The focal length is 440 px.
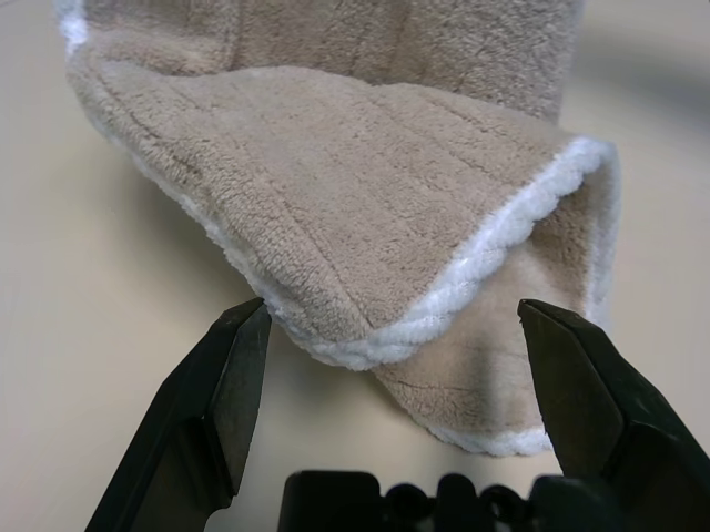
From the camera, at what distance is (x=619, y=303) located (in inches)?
7.20

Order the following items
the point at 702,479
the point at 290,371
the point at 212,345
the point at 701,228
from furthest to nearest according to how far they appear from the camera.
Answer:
the point at 701,228 → the point at 290,371 → the point at 212,345 → the point at 702,479

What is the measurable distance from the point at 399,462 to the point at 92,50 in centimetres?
16.7

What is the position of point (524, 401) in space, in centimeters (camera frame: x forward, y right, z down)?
(14.4, 5.6, 4.4)

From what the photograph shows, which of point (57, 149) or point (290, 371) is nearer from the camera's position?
point (290, 371)

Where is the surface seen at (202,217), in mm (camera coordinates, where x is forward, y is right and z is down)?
(120, -42, -15)

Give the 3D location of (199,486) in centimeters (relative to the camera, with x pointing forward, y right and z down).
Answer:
(8.0, -2.9, 4.0)

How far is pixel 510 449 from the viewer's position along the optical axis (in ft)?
0.46

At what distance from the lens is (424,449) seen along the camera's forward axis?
0.465 feet

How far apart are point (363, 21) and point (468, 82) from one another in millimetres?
45

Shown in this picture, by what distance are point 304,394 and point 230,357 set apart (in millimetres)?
65

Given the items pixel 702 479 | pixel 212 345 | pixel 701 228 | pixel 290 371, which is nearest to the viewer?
pixel 702 479

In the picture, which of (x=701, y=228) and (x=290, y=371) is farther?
(x=701, y=228)

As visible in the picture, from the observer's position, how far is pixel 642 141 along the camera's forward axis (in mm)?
259

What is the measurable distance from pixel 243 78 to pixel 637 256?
0.19 meters

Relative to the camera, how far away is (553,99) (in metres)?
0.15

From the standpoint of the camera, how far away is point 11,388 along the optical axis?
14.7 centimetres

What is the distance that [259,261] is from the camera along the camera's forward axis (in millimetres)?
112

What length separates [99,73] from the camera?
5.24 inches

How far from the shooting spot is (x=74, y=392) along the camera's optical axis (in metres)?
0.15

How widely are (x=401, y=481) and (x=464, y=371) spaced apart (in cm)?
4.2

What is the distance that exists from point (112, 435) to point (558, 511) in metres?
0.13

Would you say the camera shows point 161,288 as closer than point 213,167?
No
